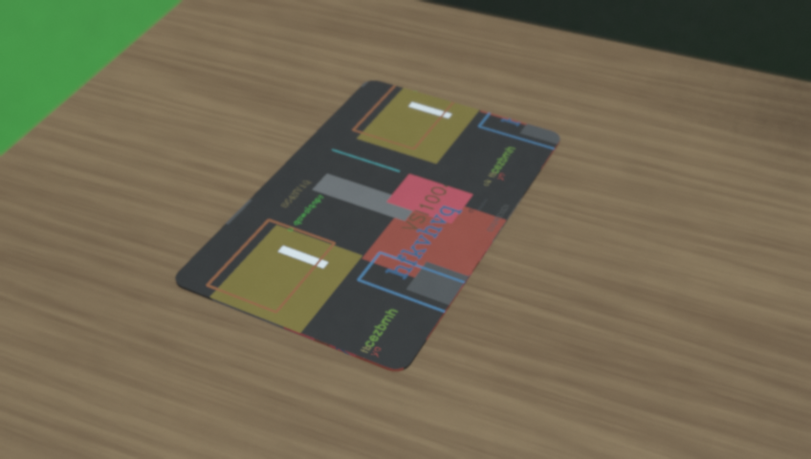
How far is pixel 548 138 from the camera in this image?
25.1cm

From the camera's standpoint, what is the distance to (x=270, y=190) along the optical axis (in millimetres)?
235

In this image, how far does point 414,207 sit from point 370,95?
0.150 ft

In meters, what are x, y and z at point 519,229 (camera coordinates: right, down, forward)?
(0.025, 0.000, 0.227)

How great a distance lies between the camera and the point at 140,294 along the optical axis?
211mm

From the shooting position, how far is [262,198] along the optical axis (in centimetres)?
23.3

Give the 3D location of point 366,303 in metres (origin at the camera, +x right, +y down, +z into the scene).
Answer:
(-0.008, 0.015, 0.208)

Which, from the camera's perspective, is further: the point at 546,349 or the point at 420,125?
the point at 420,125

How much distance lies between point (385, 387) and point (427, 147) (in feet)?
0.243

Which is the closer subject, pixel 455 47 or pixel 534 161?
pixel 534 161

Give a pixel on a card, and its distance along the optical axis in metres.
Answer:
[373, 223], 0.227 metres

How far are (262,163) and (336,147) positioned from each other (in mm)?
18

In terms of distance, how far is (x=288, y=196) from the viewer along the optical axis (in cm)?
23.4

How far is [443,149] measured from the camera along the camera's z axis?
24.7 cm

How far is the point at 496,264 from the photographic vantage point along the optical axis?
0.717ft

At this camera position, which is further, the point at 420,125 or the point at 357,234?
the point at 420,125

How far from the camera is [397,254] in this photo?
0.219 m

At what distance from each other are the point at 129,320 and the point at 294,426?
0.142 feet
